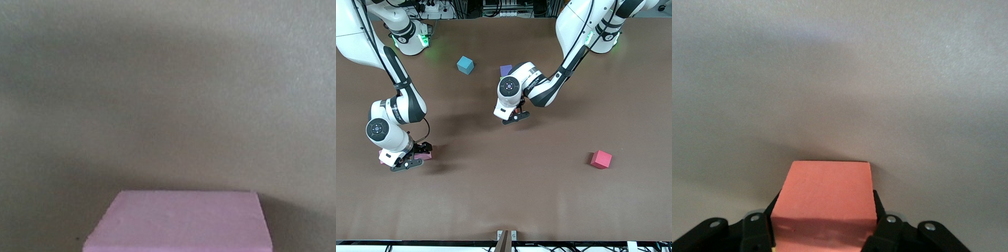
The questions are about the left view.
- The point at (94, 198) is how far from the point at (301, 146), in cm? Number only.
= 9.8
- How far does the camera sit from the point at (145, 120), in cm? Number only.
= 19.6
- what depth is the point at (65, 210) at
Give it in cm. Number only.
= 20.7
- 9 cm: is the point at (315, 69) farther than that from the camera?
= yes
